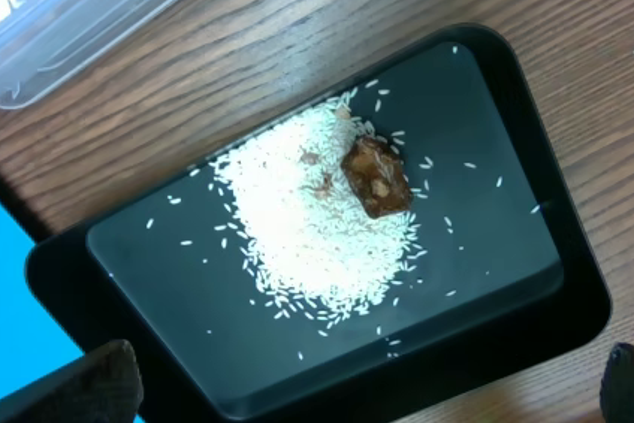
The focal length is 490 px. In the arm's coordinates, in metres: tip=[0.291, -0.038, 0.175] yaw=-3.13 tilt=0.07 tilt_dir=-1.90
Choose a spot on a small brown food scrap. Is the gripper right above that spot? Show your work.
Small brown food scrap: at (370, 163)
Where the gripper would land: (362, 145)
Offset right in the picture ≈ 0.004 m
Offset up in the picture ≈ -0.009 m
Picture right, in the arm's axes = (cos(yaw), sin(yaw)) = (cos(-3.13), sin(-3.13)) = (-1.000, -0.012)
Picture up, in the arm's axes = (-sin(yaw), cos(yaw)) = (0.012, -1.000)
Move = offset right × picture right + offset up × picture up = 0.004 × (-1.000, -0.012) + (-0.009) × (0.012, -1.000) = (-0.004, 0.009) m
Target = tip + move = (0.291, -0.038) + (-0.004, 0.009) = (0.287, -0.029) m
Distance to move = √((-0.004)² + 0.009²) = 0.010 m
Lined up (within 0.02 m)? 0.010 < 0.02, so yes
